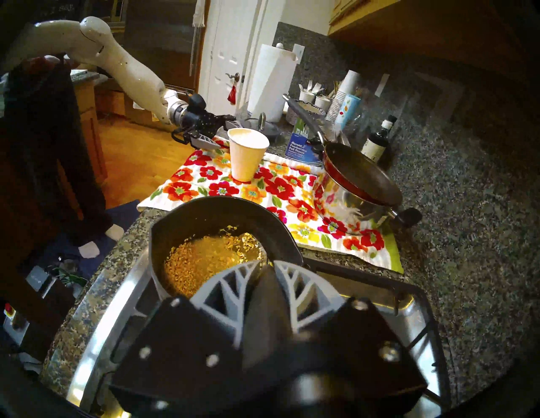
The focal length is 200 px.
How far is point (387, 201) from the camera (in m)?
0.426
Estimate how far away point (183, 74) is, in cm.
201.7
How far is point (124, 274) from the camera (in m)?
0.272
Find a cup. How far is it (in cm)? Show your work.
Pixel: (244, 161)
Edge pixels: (247, 128), (252, 179)
Span in pixels = sqrt((252 - 247)^2 + (179 - 128)^2) = 51 px
Physical span ≈ 12.0 cm
Distance from the camera = focal length * physical span / span in pixels = 200 * 12.0 / 51 = 47.1 cm
